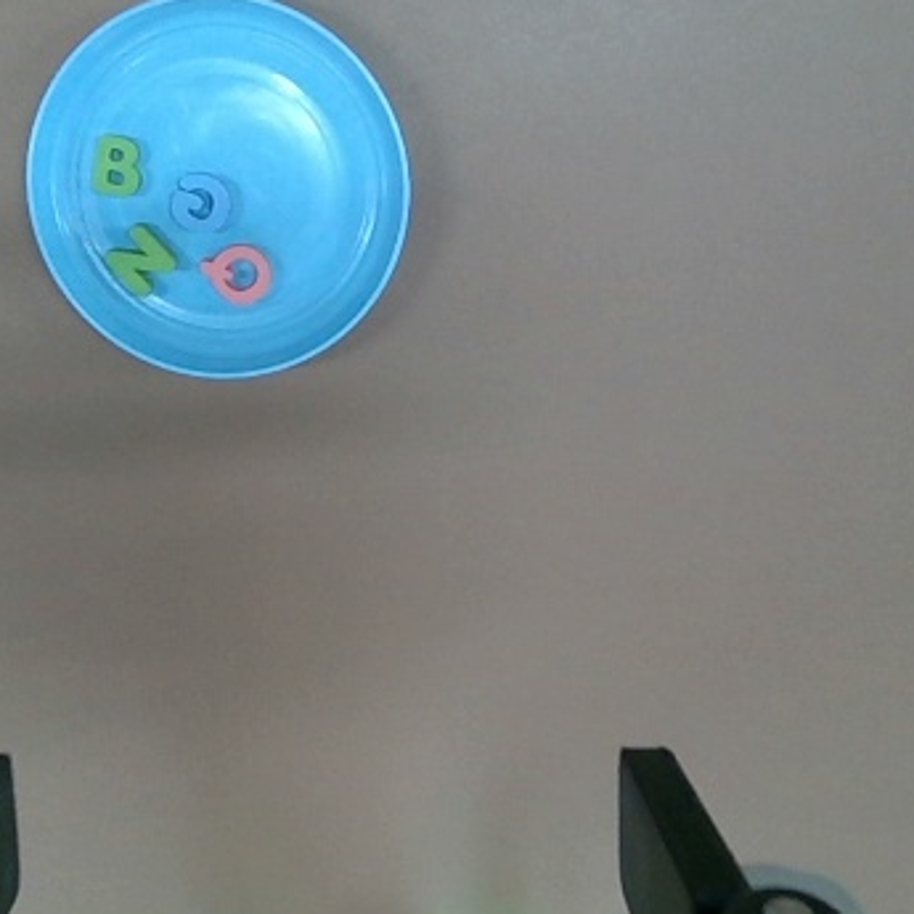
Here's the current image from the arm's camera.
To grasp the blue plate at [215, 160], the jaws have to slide left.
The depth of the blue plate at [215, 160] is 54.7 centimeters.
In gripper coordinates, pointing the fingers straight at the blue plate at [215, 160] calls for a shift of 7.6 centimeters left and 14.0 centimeters up.
